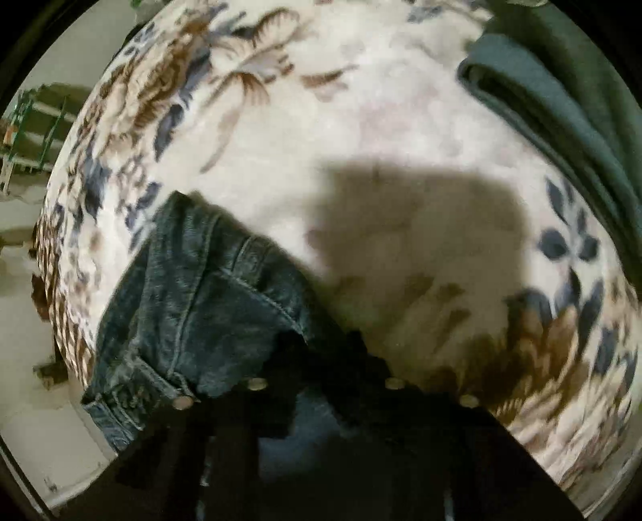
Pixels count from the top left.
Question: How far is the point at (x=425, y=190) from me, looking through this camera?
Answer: 10.2 centimetres.

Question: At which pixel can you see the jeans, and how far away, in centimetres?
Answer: (x=192, y=304), 12.2 centimetres

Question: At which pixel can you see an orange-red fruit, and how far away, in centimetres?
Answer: I can't see the orange-red fruit here.

